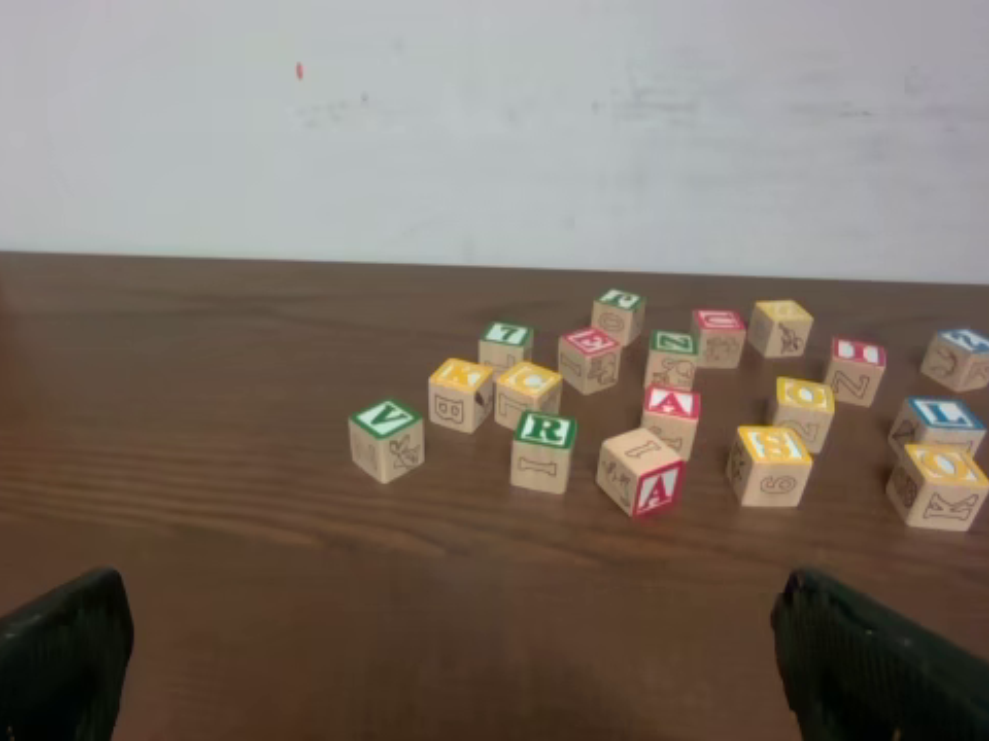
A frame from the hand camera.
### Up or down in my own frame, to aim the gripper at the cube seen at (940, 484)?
In the tool frame, the vertical direction toward the cube seen at (940, 484) is down.

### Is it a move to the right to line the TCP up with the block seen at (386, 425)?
no

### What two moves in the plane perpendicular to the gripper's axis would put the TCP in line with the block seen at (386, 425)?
The gripper should go 3.3 centimeters to the left and 11.2 centimeters down.

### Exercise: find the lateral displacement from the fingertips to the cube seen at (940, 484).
Looks like 23.7 centimeters to the right.

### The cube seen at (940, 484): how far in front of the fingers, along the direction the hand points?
Still 19.2 centimeters.

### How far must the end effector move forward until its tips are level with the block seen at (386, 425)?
I'd say 24.0 centimeters.

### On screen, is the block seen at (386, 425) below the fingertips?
No.

